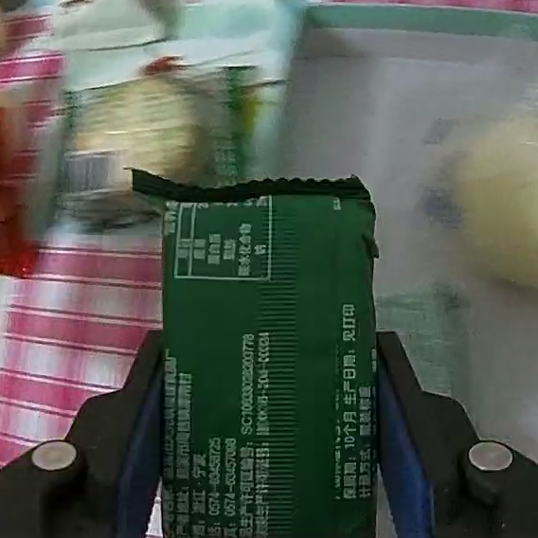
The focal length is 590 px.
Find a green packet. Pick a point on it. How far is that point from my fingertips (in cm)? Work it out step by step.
Where the fingertips would meet: pixel (268, 353), depth ≈ 12.9 cm
Green packet: pixel (266, 262), depth ≈ 11.0 cm
Ahead = object depth − fingertip depth = 11.0 − 12.9 = -1.9 cm
Right of the fingertips ≈ -0.1 cm
Down from the fingertips ≈ -2.3 cm
Straight-line distance = √(ahead² + right² + down²) = √((-1.9)² + (-0.1)² + (-2.3)²) = 3.0 cm
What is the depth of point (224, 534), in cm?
9.1
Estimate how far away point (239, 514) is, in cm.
9.2
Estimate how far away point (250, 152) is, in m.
0.228
